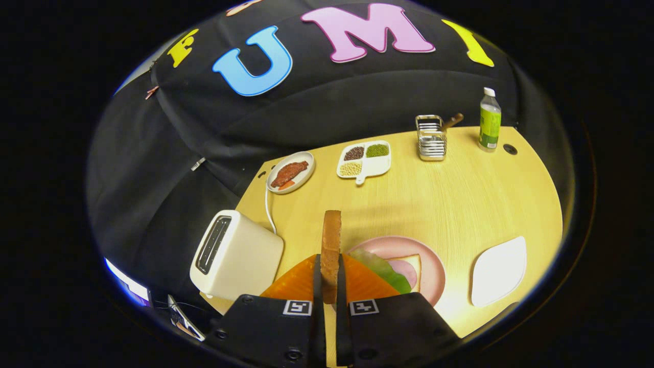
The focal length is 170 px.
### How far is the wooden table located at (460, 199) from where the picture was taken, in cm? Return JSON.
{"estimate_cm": 28.6}

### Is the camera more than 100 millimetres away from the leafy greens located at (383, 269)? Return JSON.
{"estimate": true}

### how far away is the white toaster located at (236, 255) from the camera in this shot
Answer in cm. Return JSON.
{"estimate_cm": 24.5}

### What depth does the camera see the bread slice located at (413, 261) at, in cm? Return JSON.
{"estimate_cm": 23.6}

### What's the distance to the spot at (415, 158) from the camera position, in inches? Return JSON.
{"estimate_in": 17.0}

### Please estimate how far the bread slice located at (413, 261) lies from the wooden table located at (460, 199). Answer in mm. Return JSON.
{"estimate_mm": 188}

